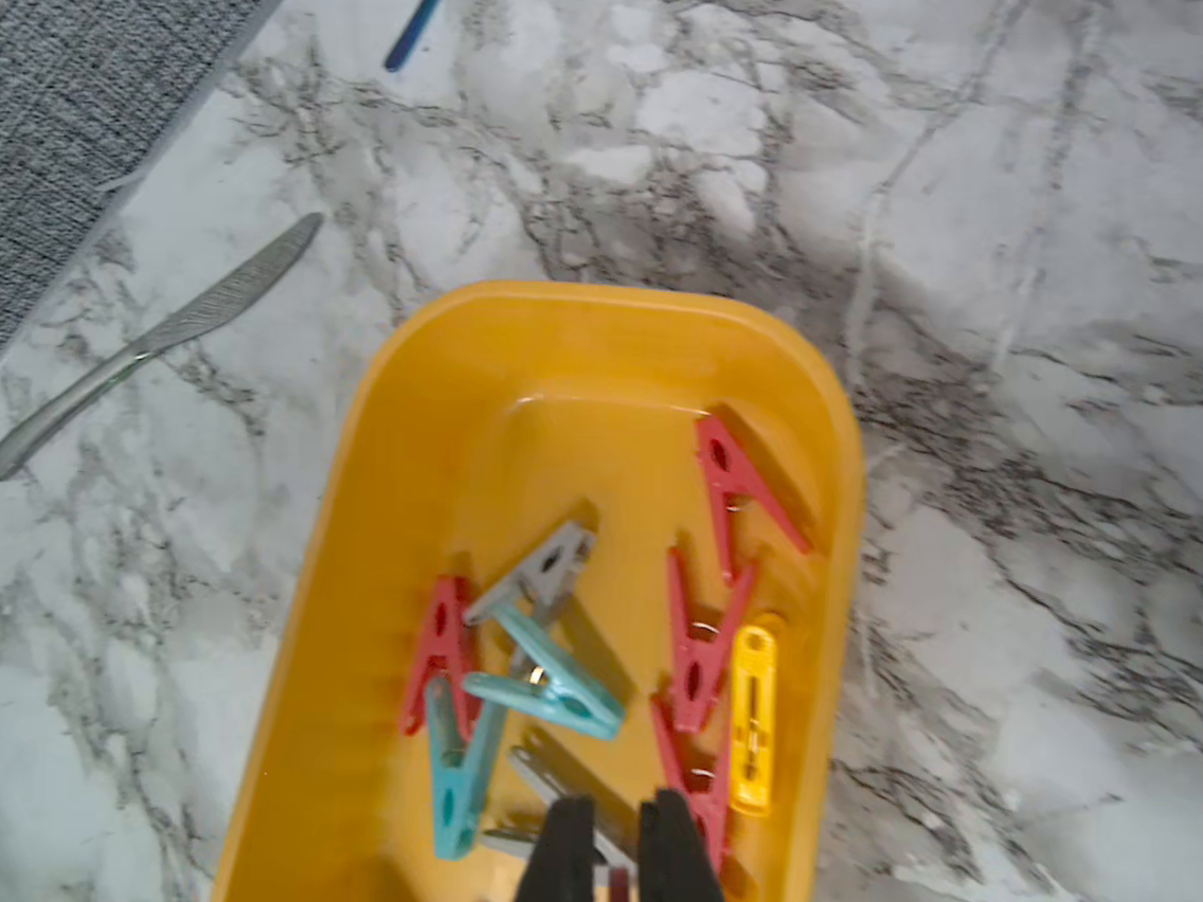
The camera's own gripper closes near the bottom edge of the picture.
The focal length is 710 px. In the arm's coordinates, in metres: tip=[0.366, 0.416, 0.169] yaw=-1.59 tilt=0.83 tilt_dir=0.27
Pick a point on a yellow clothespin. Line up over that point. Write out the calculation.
Yellow clothespin: at (757, 637)
Going straight down, the gripper lands at: (748, 759)
Error right in the picture ~ 0.005 m
Error up in the picture ~ 0.033 m
Picture right, in the arm's axes = (cos(yaw), sin(yaw)) = (cos(-1.59), sin(-1.59)) = (-0.019, -1.000)
Picture up, in the arm's axes = (-sin(yaw), cos(yaw)) = (1.000, -0.019)
Move = error right * picture right + error up * picture up = 0.005 * (-0.019, -1.000) + 0.033 * (1.000, -0.019) = (0.033, -0.006) m
Target = tip + move = (0.366, 0.416) + (0.033, -0.006) = (0.399, 0.410) m
Distance to move = sqrt(0.033**2 + (-0.006)**2) = 0.034 m
Lined up before the move (within 0.02 m)? 0.034 >= 0.02, so no
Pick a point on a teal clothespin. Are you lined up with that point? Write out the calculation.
Teal clothespin: at (567, 700)
Going straight down, the gripper lands at: (748, 759)
Error right in the picture ~ -0.061 m
Error up in the picture ~ 0.016 m
Picture right, in the arm's axes = (cos(yaw), sin(yaw)) = (cos(-1.59), sin(-1.59)) = (-0.019, -1.000)
Picture up, in the arm's axes = (-sin(yaw), cos(yaw)) = (1.000, -0.019)
Move = error right * picture right + error up * picture up = -0.061 * (-0.019, -1.000) + 0.016 * (1.000, -0.019) = (0.017, 0.061) m
Target = tip + move = (0.366, 0.416) + (0.017, 0.061) = (0.383, 0.477) m
Distance to move = sqrt(0.017**2 + 0.061**2) = 0.063 m
Lined up (within 0.02 m)? 0.063 >= 0.02, so no
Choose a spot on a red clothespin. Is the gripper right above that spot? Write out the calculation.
Red clothespin: at (721, 457)
Going straight down, the gripper lands at: (748, 759)
Error right in the picture ~ -0.007 m
Error up in the picture ~ 0.092 m
Picture right, in the arm's axes = (cos(yaw), sin(yaw)) = (cos(-1.59), sin(-1.59)) = (-0.019, -1.000)
Picture up, in the arm's axes = (-sin(yaw), cos(yaw)) = (1.000, -0.019)
Move = error right * picture right + error up * picture up = -0.007 * (-0.019, -1.000) + 0.092 * (1.000, -0.019) = (0.092, 0.005) m
Target = tip + move = (0.366, 0.416) + (0.092, 0.005) = (0.458, 0.421) m
Distance to move = sqrt(0.092**2 + 0.005**2) = 0.092 m
Lined up (within 0.02 m)? 0.092 >= 0.02, so no
